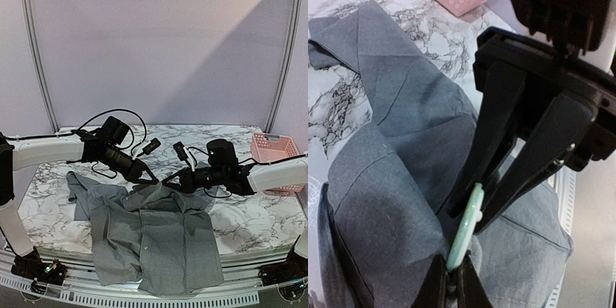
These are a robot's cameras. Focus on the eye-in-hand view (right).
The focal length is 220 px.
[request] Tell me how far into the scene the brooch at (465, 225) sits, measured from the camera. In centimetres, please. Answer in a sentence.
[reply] The brooch at (465, 225) lies at roughly 8.9cm from the camera.
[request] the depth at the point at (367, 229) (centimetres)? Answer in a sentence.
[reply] The range from the camera to the point at (367, 229) is 10.2cm.
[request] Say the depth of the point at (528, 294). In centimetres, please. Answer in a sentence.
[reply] The distance from the camera to the point at (528, 294) is 23.6cm.
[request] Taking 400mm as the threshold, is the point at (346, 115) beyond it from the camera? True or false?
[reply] false
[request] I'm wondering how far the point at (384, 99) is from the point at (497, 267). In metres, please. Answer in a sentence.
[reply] Measured point to point, the point at (497, 267) and the point at (384, 99) are 0.248m apart.
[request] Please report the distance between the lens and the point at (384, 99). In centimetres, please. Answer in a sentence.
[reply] The distance from the camera to the point at (384, 99) is 23.9cm.
